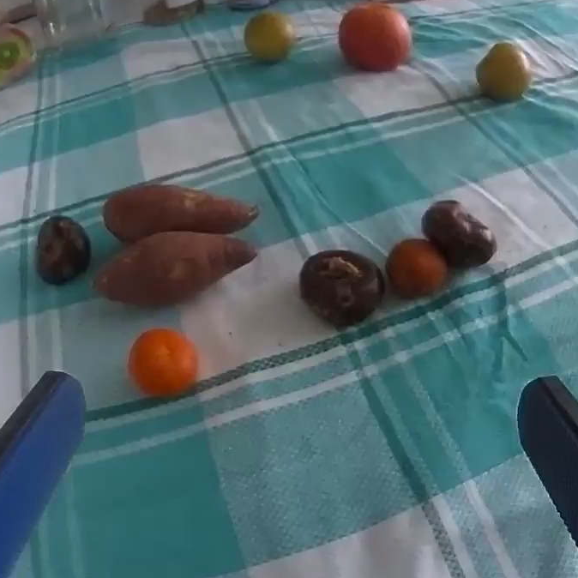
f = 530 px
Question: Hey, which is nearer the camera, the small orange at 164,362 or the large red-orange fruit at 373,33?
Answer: the small orange

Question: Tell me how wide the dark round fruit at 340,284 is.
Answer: 4.4 cm

